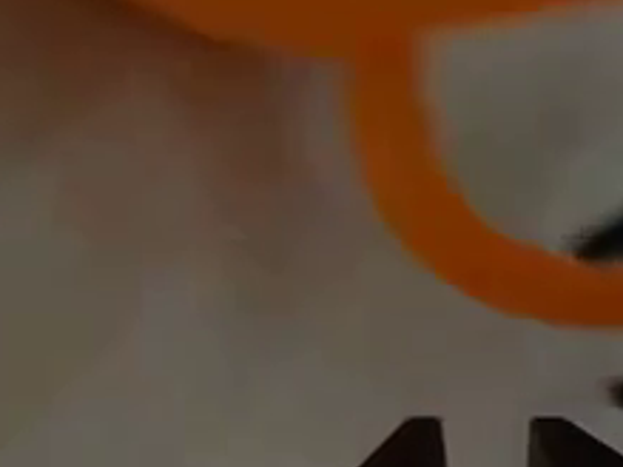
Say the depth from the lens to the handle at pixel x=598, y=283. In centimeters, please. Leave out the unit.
11.1
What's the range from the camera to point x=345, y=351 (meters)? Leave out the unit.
0.152
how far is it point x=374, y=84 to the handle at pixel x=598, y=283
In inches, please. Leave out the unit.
1.5
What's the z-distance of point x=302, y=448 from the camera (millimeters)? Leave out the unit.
147
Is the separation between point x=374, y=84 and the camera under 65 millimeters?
no
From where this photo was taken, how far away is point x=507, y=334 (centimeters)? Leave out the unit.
17.7
